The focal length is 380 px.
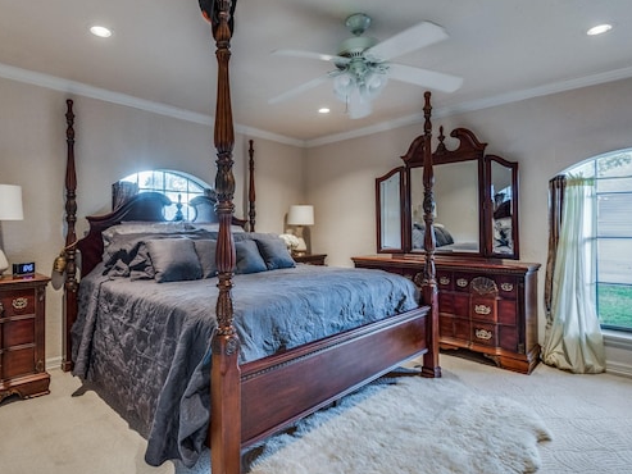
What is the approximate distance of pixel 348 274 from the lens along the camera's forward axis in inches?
122

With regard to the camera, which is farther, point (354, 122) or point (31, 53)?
point (354, 122)

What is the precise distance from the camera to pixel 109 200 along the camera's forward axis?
3523 millimetres

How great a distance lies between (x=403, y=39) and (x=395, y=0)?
339 millimetres

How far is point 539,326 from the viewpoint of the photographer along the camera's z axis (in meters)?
3.86

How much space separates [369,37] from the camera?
2.36 m

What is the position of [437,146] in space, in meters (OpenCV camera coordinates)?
(1.34, -1.01, 4.41)

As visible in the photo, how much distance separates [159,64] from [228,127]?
5.58 ft

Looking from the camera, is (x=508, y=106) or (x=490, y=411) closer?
(x=490, y=411)

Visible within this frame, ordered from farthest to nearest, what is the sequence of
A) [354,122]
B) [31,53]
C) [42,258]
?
[354,122] → [42,258] → [31,53]

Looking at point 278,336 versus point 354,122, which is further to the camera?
point 354,122

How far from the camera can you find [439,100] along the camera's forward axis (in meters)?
4.12

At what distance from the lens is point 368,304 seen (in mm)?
2744

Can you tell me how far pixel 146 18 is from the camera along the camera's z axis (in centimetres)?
225

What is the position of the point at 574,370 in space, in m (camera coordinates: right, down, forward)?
(2.17, 1.13, 3.50)

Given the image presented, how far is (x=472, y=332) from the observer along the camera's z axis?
3.73 meters

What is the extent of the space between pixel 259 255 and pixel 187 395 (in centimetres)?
191

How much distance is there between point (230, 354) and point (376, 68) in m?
1.90

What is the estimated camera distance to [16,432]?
217 cm

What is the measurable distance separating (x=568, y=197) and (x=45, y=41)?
173 inches

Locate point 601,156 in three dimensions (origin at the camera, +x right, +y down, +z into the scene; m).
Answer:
(2.45, -0.70, 3.57)

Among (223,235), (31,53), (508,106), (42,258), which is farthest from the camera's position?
(508,106)

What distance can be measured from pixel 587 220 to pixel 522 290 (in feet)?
2.93
